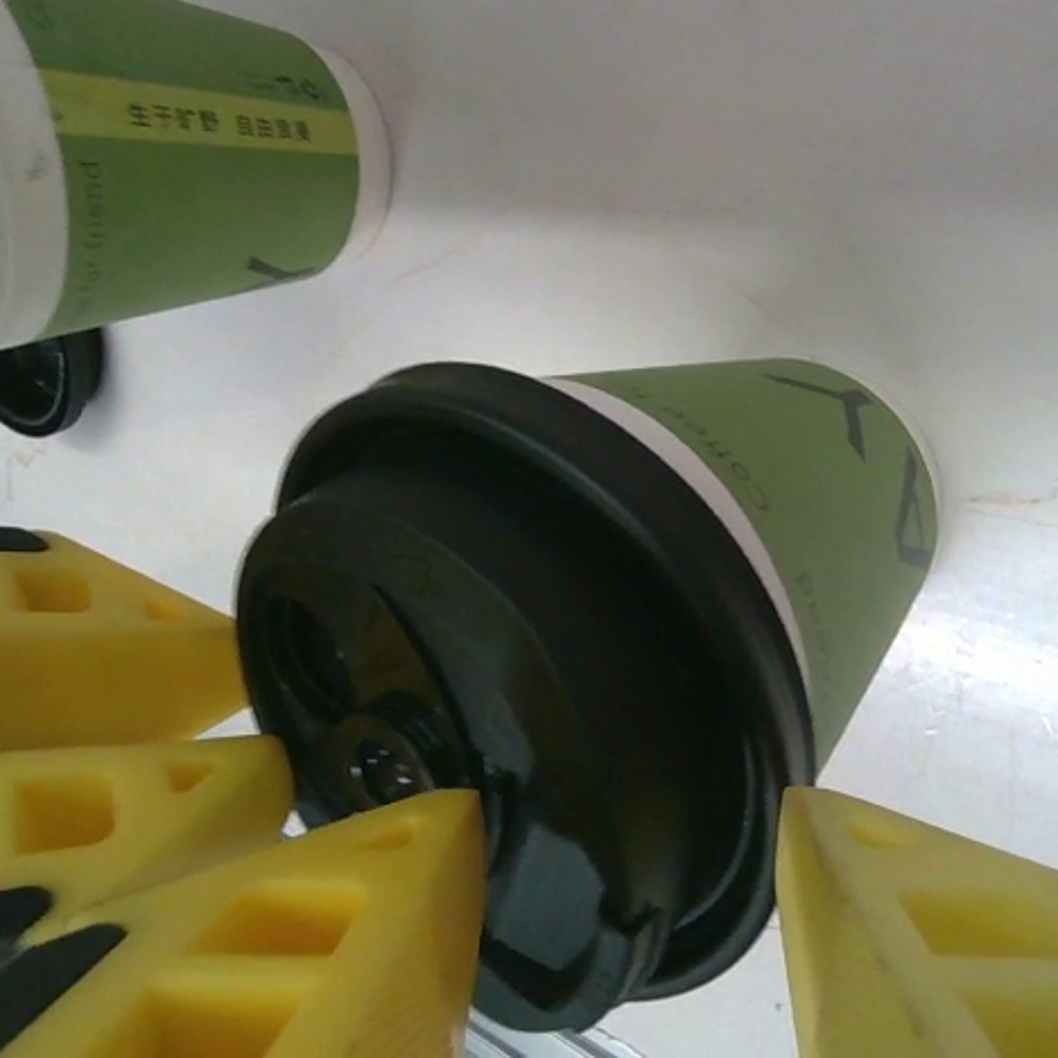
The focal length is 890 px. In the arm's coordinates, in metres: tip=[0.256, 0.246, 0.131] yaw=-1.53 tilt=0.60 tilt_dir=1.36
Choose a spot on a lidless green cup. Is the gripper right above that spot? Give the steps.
Lidless green cup: pixel (123, 152)
Spot straight below the gripper: (632, 833)
Offset right in the picture ≈ -0.149 m
Offset up in the picture ≈ 0.075 m
Picture right, in the arm's axes = (cos(yaw), sin(yaw)) = (cos(-1.53), sin(-1.53)) = (0.041, -0.999)
Picture up, in the arm's axes = (-sin(yaw), cos(yaw)) = (0.999, 0.041)
Move = offset right × picture right + offset up × picture up = -0.149 × (0.041, -0.999) + 0.075 × (0.999, 0.041) = (0.069, 0.152) m
Target = tip + move = (0.256, 0.246) + (0.069, 0.152) = (0.325, 0.398) m
Length of the move = √(0.069² + 0.152²) = 0.167 m
Lined up (within 0.02 m)? 0.167 ≥ 0.02, so no
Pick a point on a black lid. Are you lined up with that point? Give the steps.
Black lid: pixel (491, 600)
Spot straight below the gripper: (632, 833)
Offset right in the picture ≈ -0.012 m
Offset up in the picture ≈ 0.027 m
Picture right, in the arm's axes = (cos(yaw), sin(yaw)) = (cos(-1.53), sin(-1.53)) = (0.041, -0.999)
Picture up, in the arm's axes = (-sin(yaw), cos(yaw)) = (0.999, 0.041)
Move = offset right × picture right + offset up × picture up = -0.012 × (0.041, -0.999) + 0.027 × (0.999, 0.041) = (0.026, 0.013) m
Target = tip + move = (0.256, 0.246) + (0.026, 0.013) = (0.282, 0.259) m
Length of the move = √(0.026² + 0.013²) = 0.029 m
Lined up (within 0.02 m)? 0.029 ≥ 0.02, so no
